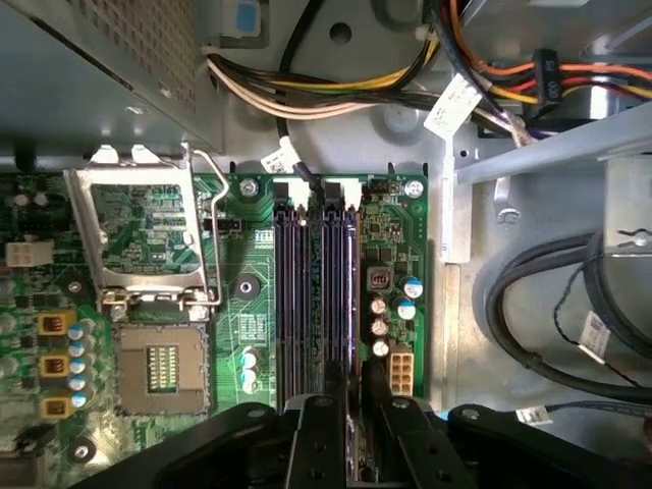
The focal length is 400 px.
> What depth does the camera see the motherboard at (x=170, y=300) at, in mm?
173 mm.
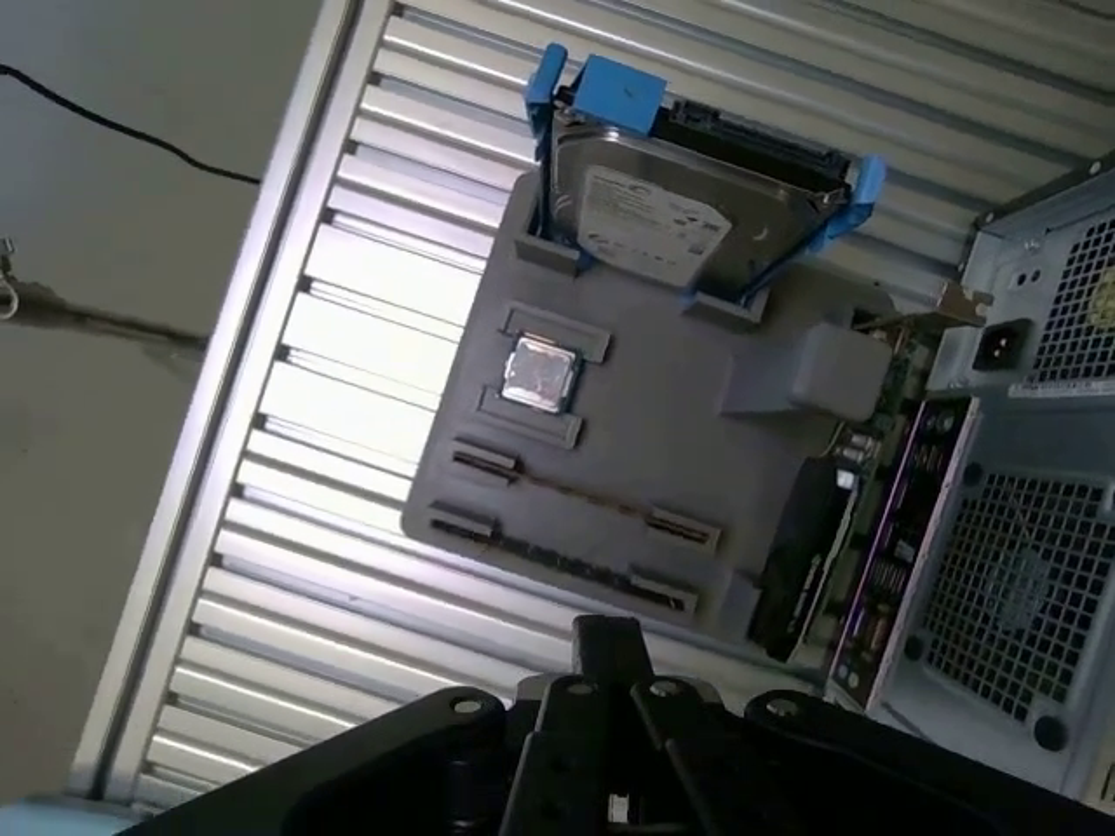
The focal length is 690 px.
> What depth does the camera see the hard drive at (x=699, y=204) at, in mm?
249 mm.
